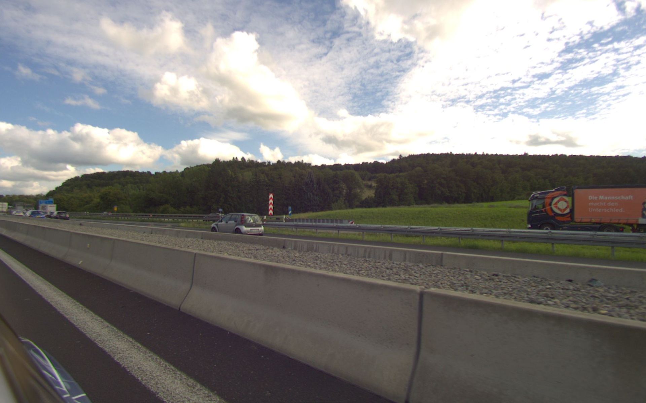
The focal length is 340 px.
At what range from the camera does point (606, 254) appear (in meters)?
13.6

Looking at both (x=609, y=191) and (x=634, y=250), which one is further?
(x=609, y=191)

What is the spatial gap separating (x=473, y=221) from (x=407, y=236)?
77.4ft

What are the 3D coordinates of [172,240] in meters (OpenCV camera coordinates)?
(-3.83, 1.03, 8.85)

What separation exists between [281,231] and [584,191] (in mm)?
24838

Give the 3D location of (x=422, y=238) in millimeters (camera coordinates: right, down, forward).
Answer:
(6829, 2428, 22041)

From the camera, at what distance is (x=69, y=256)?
9.04m

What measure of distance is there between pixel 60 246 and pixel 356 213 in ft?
151

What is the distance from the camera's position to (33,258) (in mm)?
10217

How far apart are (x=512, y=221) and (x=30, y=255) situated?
43.1m

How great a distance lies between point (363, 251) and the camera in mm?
13687

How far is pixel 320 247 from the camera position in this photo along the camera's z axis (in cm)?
1503

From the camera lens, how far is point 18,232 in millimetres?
15567

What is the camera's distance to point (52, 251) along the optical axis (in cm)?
1043

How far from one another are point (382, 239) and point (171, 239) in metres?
14.4

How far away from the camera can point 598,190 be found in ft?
87.1

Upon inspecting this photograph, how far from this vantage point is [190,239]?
988cm

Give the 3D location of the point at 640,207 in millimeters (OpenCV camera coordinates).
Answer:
(23790, 488, 24759)

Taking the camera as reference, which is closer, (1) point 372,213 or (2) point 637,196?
(2) point 637,196

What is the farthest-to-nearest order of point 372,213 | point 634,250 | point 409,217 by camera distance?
point 372,213, point 409,217, point 634,250

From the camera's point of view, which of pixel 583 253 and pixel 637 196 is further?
pixel 637 196

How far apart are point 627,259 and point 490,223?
1134 inches

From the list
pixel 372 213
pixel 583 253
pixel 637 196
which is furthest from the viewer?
pixel 372 213
